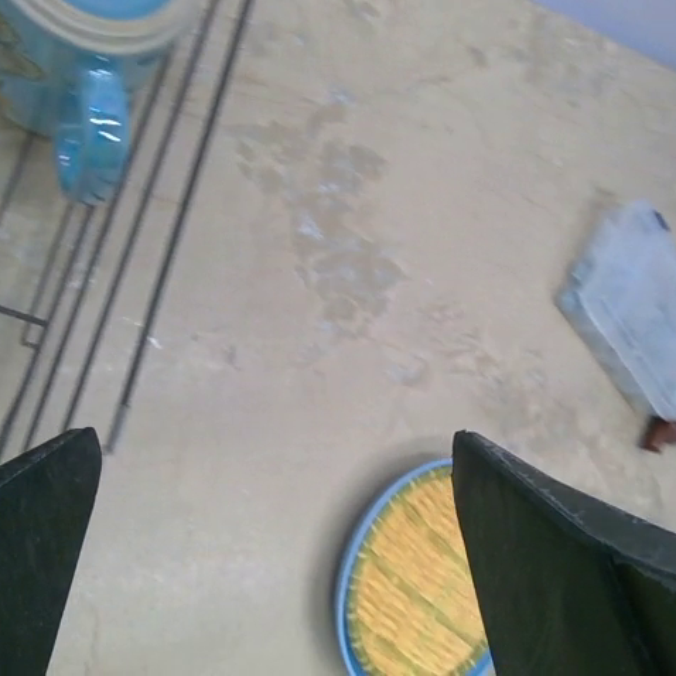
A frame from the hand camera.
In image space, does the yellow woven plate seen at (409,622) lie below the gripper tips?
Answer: yes
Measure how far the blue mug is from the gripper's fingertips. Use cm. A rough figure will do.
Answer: 17 centimeters
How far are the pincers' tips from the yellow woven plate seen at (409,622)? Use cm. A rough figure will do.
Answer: 39 centimeters
